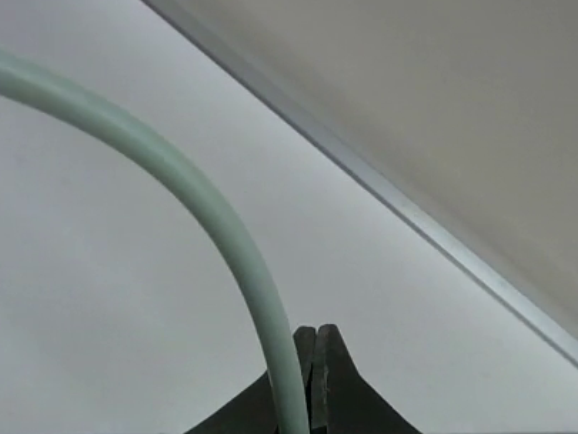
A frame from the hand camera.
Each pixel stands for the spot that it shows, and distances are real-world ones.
The direct distance between point column 396, row 339 and point column 500, row 29 works out to 26.9 cm.
Point column 396, row 339 lies at roughly 49.9 cm from the camera.
From where the picture was taken, point column 500, row 29 is about 41.2 cm away.
From where the picture was taken, point column 393, row 227 is about 55.6 cm away.
Along the camera's viewing axis, point column 494, row 343 is 51.6 cm out.
